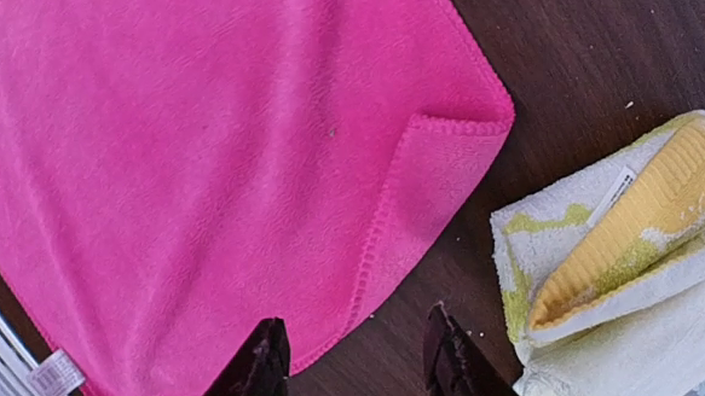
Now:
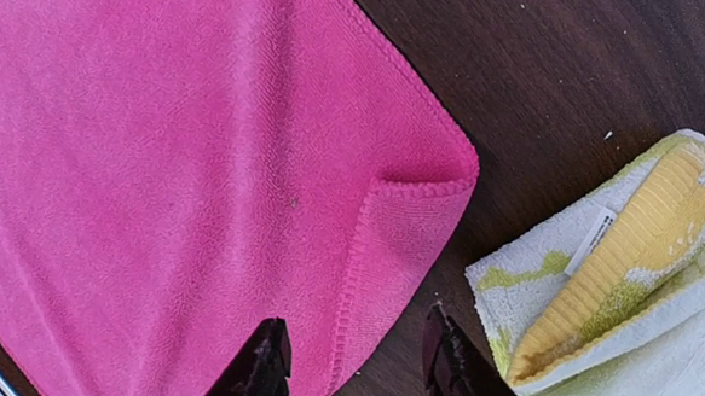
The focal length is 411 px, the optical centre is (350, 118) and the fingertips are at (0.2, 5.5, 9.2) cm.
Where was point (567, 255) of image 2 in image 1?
[589, 208]
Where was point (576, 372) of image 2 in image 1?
[588, 326]
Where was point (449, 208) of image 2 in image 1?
[485, 148]
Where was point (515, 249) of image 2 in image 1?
[540, 198]
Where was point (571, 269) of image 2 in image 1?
[592, 222]
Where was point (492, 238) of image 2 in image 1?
[516, 188]
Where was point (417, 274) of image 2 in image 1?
[447, 213]
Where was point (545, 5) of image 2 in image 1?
out of view
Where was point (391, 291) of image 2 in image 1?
[419, 229]
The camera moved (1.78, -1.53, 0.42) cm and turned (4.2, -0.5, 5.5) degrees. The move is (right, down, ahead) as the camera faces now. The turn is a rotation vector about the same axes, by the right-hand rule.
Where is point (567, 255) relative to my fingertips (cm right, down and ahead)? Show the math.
Match in image 1: (589, 208)
Lens distortion: too large to triangulate
Estimated depth ≈ 13.7 cm
Right of the camera ≈ 8.4 cm
Down from the camera ≈ 5.3 cm
Offset = (right, down, depth) - fingertips = (8.4, 5.3, 13.7) - (0.2, 5.5, 9.2) = (8.2, -0.2, 4.5) cm
Is that point where the fingertips would close? no
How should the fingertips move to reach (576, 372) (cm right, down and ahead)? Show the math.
Match in image 1: (588, 326)
Lens distortion: too large to triangulate
Estimated depth ≈ 12.0 cm
Right of the camera ≈ 8.7 cm
Down from the camera ≈ 9.8 cm
Offset = (right, down, depth) - fingertips = (8.7, 9.8, 12.0) - (0.2, 5.5, 9.2) = (8.5, 4.3, 2.8) cm
Is that point where the fingertips would close? no
